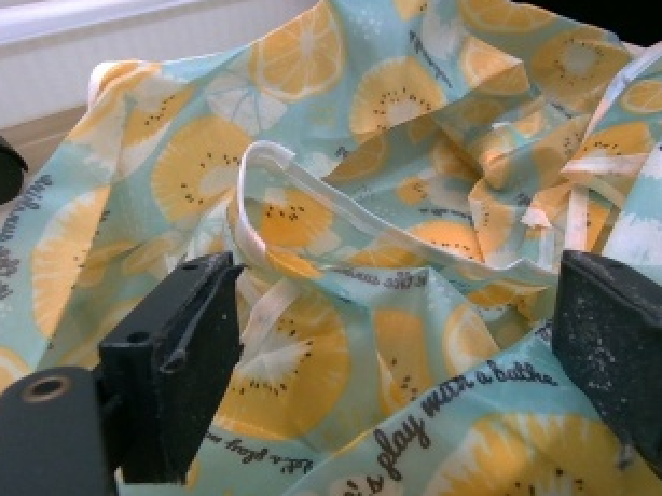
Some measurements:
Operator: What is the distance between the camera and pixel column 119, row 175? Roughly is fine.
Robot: 0.14 metres
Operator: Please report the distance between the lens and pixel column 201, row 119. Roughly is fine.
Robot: 0.16 metres
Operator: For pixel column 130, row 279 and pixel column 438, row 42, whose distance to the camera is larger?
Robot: pixel column 438, row 42
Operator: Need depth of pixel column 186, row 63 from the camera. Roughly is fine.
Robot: 0.15 metres
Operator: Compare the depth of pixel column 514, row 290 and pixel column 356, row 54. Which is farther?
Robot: pixel column 356, row 54
